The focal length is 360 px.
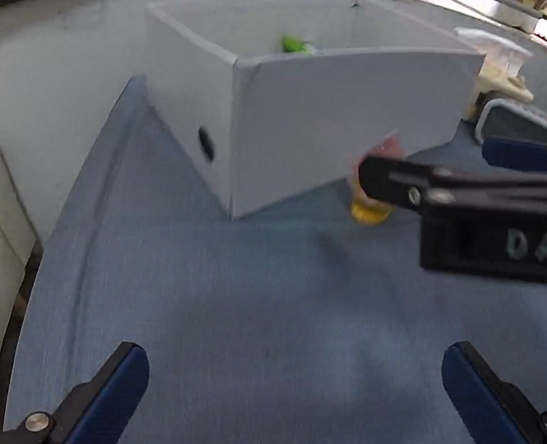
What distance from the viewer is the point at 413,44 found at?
1.214 ft

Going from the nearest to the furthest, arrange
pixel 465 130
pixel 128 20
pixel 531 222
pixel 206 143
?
pixel 531 222 < pixel 206 143 < pixel 465 130 < pixel 128 20

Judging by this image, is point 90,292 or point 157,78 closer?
point 90,292

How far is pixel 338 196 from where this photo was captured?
290 mm

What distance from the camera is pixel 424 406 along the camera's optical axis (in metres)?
0.172

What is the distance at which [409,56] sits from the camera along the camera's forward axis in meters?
0.241

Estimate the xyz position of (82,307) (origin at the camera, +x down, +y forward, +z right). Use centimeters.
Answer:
(5.2, 20.0, -12.3)

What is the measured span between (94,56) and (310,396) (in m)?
0.596

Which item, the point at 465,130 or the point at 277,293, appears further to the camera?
the point at 465,130

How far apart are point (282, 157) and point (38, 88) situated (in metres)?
0.560

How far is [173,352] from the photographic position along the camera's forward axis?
0.187m

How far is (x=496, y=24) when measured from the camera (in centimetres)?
49.4

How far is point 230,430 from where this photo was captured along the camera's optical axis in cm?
16.0

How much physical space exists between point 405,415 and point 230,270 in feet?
0.463

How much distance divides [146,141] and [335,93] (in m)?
0.191

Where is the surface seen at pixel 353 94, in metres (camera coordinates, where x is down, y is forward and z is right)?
(-0.091, 0.239, 0.056)

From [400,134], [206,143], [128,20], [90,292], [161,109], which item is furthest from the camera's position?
[128,20]

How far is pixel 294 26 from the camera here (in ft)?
1.291

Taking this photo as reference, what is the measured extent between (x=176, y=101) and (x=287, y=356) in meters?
0.220

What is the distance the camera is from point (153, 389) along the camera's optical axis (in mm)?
171

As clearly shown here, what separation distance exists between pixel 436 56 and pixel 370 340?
0.237 metres

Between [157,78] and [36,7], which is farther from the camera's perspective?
[36,7]

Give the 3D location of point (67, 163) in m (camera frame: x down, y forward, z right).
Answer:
(-0.125, 0.652, -0.431)
